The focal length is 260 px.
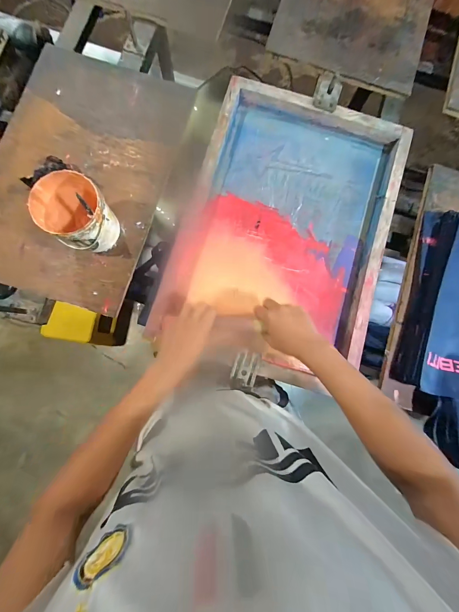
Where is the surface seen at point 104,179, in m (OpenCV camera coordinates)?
(-0.298, -0.301, 0.612)

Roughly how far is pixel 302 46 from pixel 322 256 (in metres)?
0.583

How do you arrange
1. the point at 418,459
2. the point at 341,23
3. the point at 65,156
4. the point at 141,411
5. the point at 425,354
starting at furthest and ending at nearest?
the point at 341,23 → the point at 65,156 → the point at 425,354 → the point at 141,411 → the point at 418,459

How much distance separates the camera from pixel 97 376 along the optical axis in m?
1.705

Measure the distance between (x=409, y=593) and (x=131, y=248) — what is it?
63.6cm

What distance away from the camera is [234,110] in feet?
2.103

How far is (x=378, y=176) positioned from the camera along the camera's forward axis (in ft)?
2.103

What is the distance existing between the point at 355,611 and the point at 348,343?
46.0 cm

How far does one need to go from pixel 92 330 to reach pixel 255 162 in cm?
103.6

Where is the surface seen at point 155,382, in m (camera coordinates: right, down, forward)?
(-0.122, 0.126, 0.421)

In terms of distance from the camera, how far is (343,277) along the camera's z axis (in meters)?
0.599

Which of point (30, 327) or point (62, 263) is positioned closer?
point (62, 263)

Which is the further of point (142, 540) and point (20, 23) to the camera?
point (20, 23)

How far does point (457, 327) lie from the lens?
0.595 m

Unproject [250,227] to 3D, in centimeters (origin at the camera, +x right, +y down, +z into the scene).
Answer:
(5.0, -18.8, 61.1)

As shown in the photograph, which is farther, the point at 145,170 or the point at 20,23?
the point at 20,23

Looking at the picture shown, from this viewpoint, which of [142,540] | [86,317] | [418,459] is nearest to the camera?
[142,540]

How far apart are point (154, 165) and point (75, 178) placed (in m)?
0.196

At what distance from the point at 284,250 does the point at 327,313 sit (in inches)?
6.92

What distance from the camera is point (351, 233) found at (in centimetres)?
61.2

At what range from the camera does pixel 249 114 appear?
2.105 feet

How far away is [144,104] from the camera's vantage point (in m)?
0.646

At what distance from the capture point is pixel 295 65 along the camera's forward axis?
696 mm
